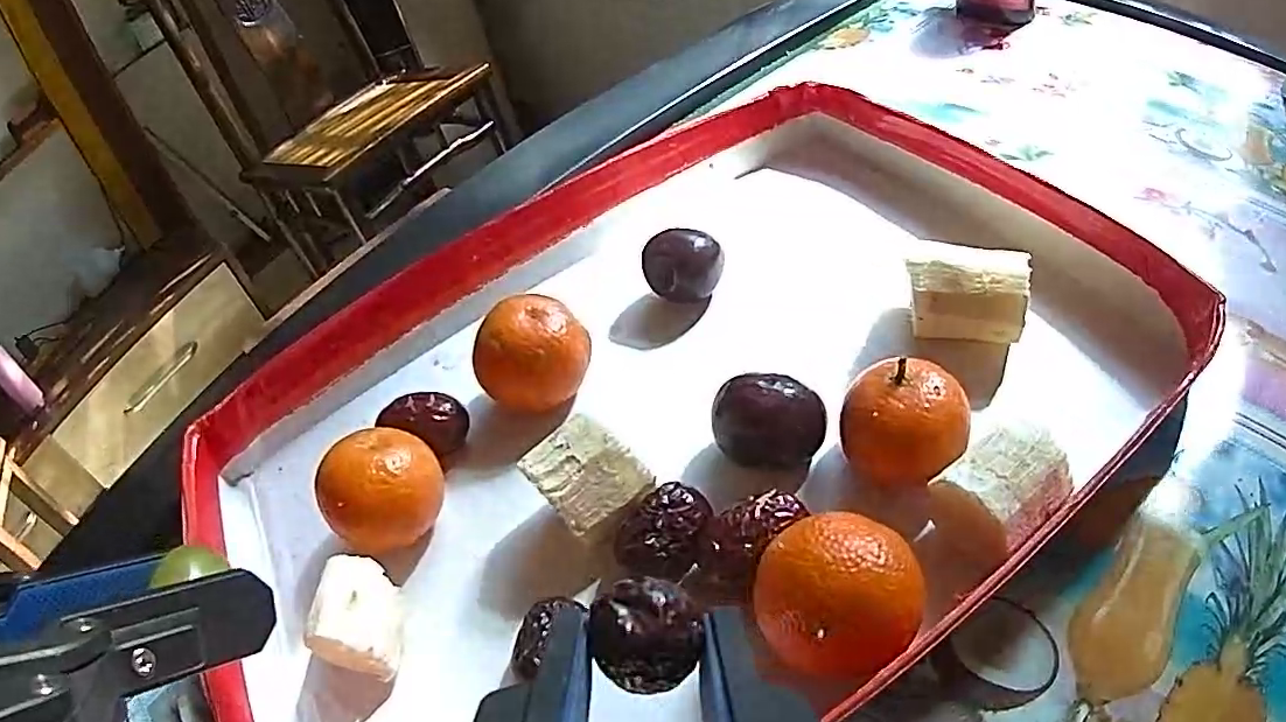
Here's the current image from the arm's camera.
If air were blown at the tray at 209,477 from the photo's middle outward, which way would the tray at 209,477 be pushed, left or right?
left
Suppose the lens faces south horizontally: is the tray at 209,477 more to the west or east of the image centre?
east
